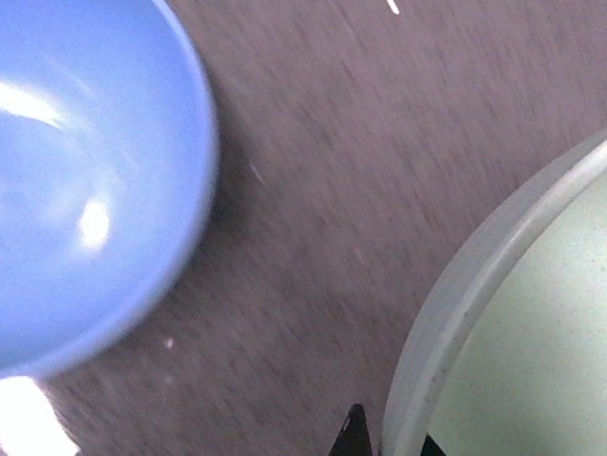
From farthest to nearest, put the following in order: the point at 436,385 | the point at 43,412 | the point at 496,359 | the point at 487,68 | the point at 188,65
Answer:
the point at 487,68, the point at 43,412, the point at 188,65, the point at 496,359, the point at 436,385

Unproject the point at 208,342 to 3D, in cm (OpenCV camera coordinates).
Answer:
(-3.3, 4.0, 21.3)

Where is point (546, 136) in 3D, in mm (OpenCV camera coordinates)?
(102, -38, 259)

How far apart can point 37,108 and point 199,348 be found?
97 millimetres

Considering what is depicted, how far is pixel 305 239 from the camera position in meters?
0.228

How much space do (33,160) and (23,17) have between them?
4.5 centimetres

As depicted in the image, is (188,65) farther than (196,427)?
No

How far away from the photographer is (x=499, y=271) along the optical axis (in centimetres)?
7.3

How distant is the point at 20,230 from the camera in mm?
204

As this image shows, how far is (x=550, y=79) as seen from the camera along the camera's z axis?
0.875 feet

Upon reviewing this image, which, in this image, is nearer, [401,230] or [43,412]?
[43,412]

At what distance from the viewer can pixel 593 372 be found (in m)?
0.133

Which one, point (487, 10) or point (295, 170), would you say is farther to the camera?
point (487, 10)

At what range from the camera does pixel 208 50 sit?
0.787ft

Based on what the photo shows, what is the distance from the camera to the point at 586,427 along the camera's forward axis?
134 mm

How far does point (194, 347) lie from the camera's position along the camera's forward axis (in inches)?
8.33

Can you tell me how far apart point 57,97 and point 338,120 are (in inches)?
3.98

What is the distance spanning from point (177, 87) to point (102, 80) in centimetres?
3.4

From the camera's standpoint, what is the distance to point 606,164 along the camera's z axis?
7.1 centimetres

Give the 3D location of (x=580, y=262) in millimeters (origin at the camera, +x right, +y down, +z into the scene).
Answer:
(58, 7, 127)

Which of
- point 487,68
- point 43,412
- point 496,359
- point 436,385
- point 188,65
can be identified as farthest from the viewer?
point 487,68

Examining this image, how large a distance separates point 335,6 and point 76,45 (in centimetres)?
10.5

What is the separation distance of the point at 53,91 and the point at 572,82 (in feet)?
0.684
